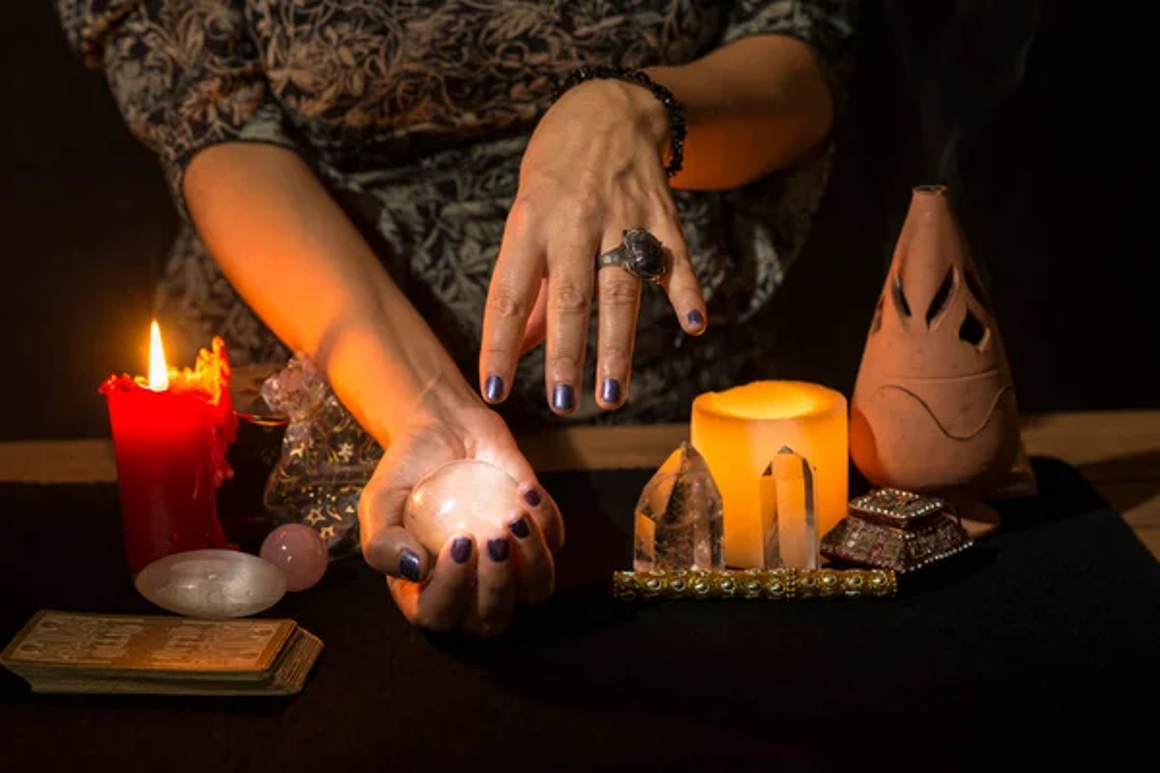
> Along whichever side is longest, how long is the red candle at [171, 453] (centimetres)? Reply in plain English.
From one end to the other, the red candle at [171, 453] is roughly 11.2 cm.
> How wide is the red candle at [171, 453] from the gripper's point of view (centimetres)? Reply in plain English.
The width across the red candle at [171, 453] works out to 5.3 cm.
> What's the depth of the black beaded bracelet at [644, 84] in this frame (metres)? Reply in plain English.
Seen from the camera, the black beaded bracelet at [644, 84] lies at a depth of 1.143 m.
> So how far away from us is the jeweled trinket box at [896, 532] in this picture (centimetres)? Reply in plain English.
The depth of the jeweled trinket box at [896, 532] is 107.0 cm.
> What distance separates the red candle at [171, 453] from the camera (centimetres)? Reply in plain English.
The range from the camera to the red candle at [171, 453] is 105.6 cm.
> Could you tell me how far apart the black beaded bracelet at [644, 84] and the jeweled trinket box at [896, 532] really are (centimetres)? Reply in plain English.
The distance of the black beaded bracelet at [644, 84] from the jeweled trinket box at [896, 532] is about 26.4 cm.
